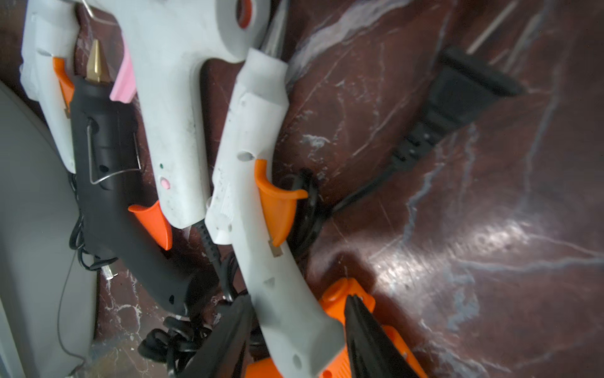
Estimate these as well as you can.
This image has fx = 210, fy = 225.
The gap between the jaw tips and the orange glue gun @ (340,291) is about 1.2in.
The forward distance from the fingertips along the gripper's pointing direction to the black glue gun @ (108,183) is 3.3in.
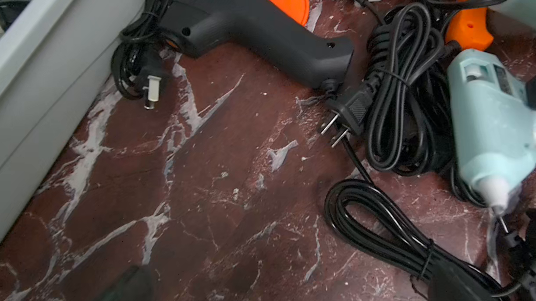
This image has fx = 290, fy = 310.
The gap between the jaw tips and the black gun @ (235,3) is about 6.9in.
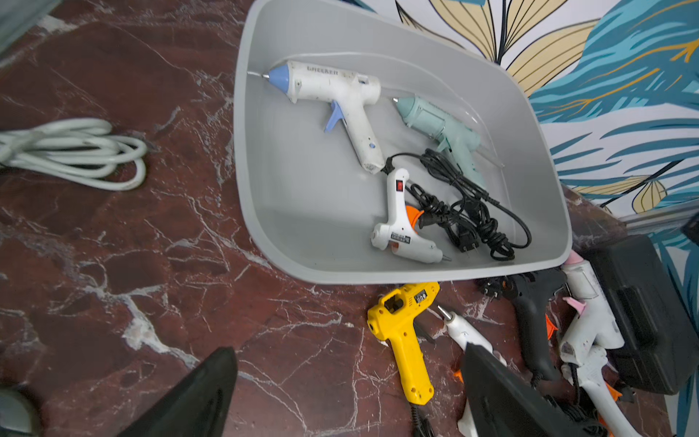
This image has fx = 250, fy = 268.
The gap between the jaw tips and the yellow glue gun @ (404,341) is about 8.6in.
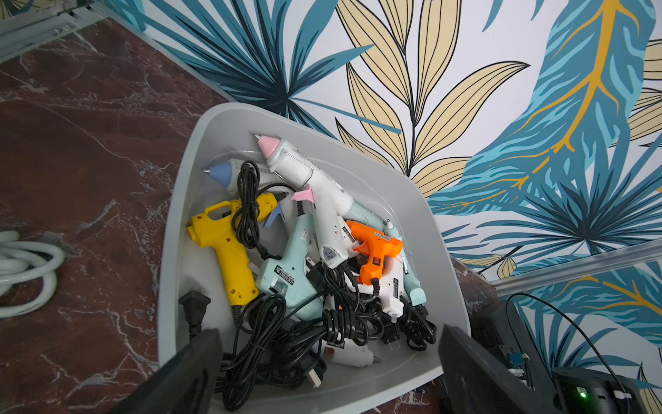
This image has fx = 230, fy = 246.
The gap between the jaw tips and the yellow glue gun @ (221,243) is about 8.2in.
